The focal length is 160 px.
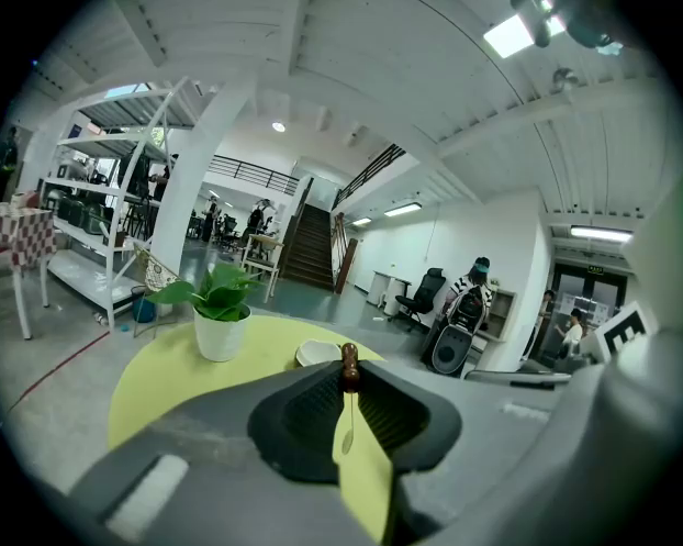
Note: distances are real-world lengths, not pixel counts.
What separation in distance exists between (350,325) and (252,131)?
317.28 inches

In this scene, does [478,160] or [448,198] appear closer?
[478,160]

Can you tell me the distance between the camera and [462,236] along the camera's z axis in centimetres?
229.8

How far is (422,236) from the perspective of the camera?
10.217 feet

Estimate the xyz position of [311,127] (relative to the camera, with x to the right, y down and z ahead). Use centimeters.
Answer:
(-124.1, -593.0, 546.5)

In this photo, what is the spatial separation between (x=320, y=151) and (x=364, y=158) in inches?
74.29

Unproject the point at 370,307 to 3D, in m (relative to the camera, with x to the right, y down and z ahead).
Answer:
(0.559, 0.657, 3.114)

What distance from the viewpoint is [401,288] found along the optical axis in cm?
273.8

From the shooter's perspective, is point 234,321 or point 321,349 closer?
point 234,321

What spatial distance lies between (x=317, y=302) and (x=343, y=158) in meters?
6.492

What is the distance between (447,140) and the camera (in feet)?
4.738

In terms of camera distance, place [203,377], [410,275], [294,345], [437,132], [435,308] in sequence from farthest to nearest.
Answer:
1. [410,275]
2. [435,308]
3. [437,132]
4. [294,345]
5. [203,377]

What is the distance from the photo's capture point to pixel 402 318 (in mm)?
2770

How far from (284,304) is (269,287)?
1.079ft

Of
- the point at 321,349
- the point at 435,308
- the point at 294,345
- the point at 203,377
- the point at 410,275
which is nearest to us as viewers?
the point at 203,377

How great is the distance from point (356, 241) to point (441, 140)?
231.0cm

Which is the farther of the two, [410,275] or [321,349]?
[410,275]

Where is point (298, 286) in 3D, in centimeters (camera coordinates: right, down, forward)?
(-78.8, 24.0, 294.7)

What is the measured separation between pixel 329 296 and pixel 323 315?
3.501 feet

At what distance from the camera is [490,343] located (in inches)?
52.33

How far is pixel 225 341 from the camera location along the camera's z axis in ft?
0.762

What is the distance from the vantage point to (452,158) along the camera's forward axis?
1688 millimetres

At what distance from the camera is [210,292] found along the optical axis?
0.213 m
